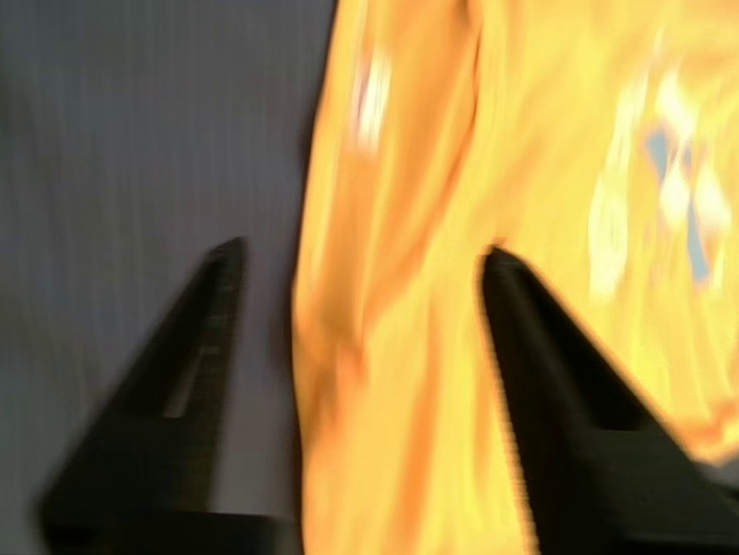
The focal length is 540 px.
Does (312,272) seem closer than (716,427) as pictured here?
Yes

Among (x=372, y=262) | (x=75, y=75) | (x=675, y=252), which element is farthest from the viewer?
(x=675, y=252)

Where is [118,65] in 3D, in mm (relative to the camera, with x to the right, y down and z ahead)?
(-75, -63, 155)

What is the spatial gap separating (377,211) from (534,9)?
0.111 meters

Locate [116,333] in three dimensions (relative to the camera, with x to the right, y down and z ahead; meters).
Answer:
(-0.083, 0.018, 0.170)

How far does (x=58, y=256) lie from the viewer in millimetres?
158

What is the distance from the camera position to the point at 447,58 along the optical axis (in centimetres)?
20.5

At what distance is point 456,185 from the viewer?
21.3 centimetres

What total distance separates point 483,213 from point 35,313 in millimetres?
172

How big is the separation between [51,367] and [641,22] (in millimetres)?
300

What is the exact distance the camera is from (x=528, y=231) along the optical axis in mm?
254

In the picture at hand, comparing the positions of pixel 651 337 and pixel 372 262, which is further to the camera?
pixel 651 337

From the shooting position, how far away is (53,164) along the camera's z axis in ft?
0.504

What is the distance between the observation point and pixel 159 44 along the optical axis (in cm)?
15.9

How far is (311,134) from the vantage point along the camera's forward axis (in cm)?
19.6

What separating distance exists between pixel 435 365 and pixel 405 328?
27mm

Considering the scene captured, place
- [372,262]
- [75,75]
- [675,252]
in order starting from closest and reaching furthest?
[75,75]
[372,262]
[675,252]

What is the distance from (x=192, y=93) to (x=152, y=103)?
0.013m

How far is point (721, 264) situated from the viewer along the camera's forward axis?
1.234 feet

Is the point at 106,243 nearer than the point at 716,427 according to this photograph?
Yes

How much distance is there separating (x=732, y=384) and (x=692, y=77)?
9.23 inches

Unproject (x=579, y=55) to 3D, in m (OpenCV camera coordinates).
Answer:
(0.094, -0.100, 0.254)

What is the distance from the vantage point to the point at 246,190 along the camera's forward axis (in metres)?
0.188
